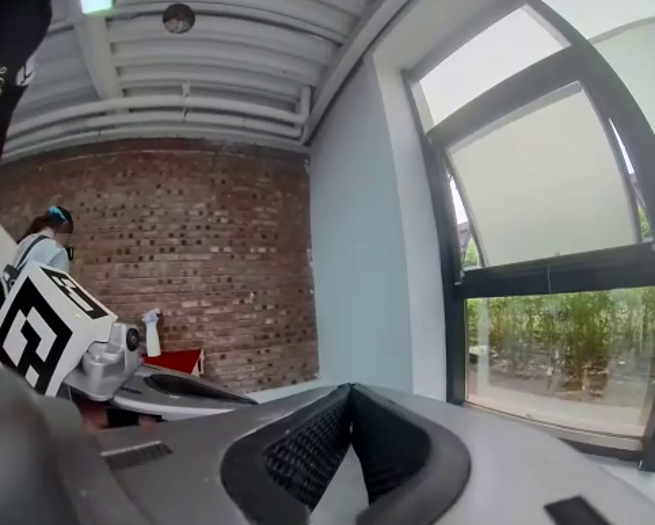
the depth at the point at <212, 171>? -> The camera sees the point at <212, 171> at a depth of 1.60 m.
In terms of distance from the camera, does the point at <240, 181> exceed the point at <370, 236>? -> Yes.
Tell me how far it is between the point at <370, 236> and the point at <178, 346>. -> The direct distance between the point at <370, 236> and the point at <178, 346> works out to 1.54 m.
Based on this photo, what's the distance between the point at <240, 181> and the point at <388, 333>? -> Going straight from the point at <240, 181> to the point at <388, 333> covers 1.67 m.
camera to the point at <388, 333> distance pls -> From the viewpoint of this photo, the point at <388, 333> is 0.88 m away.
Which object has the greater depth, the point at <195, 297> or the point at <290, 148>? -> In this photo, of the point at <195, 297> and the point at <290, 148>, the more distant one is the point at <290, 148>.
